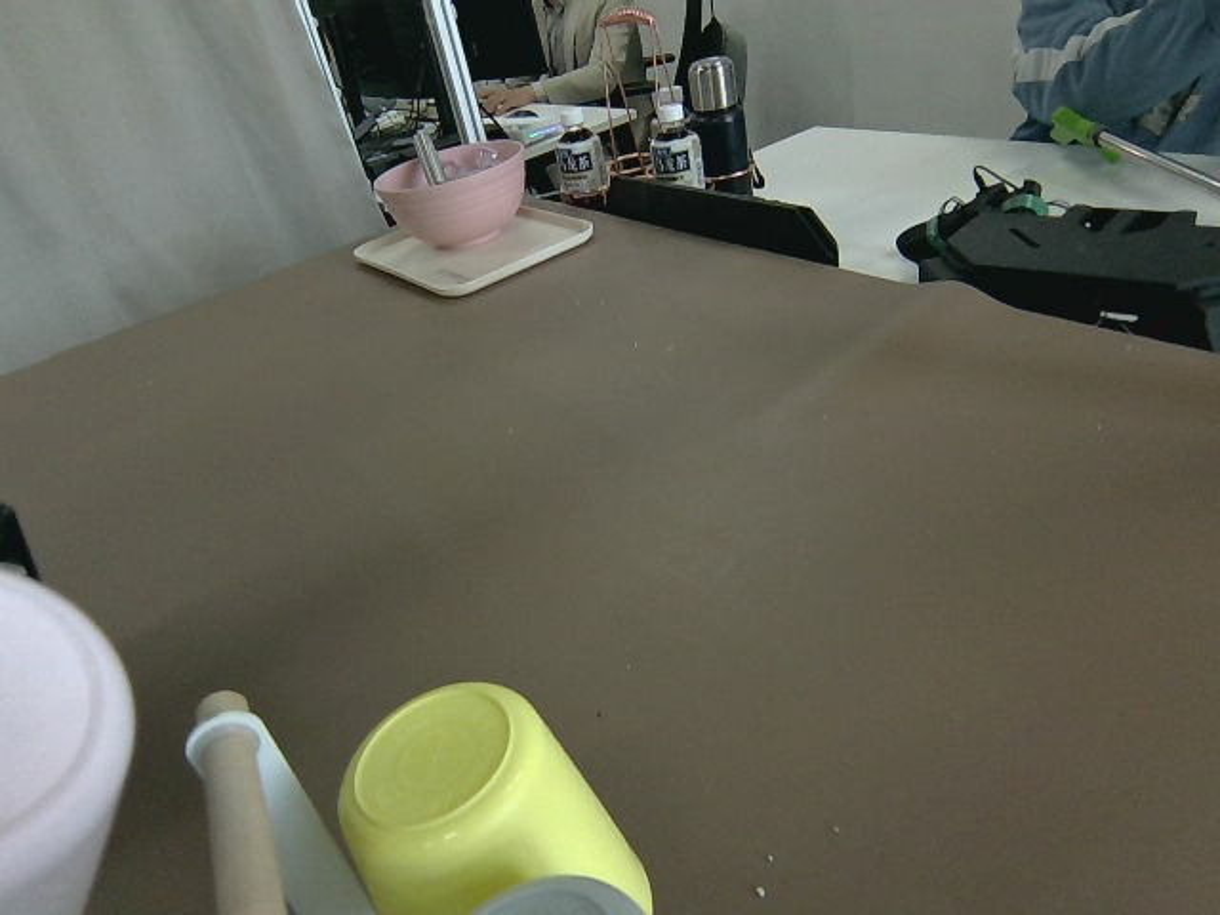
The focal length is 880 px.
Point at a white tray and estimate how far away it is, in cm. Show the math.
Location: (536, 237)
Endpoints: (385, 271), (591, 232)
Size in the image = sqrt((591 - 385)^2 + (271 - 232)^2) = 210 px
Actual size ≈ 26.5 cm
Depth = focal length * actual size / size in the image = 880 * 26.5 / 210 = 111.0 cm
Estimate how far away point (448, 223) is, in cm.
110.8
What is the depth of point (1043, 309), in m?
0.725
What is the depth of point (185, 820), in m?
0.439
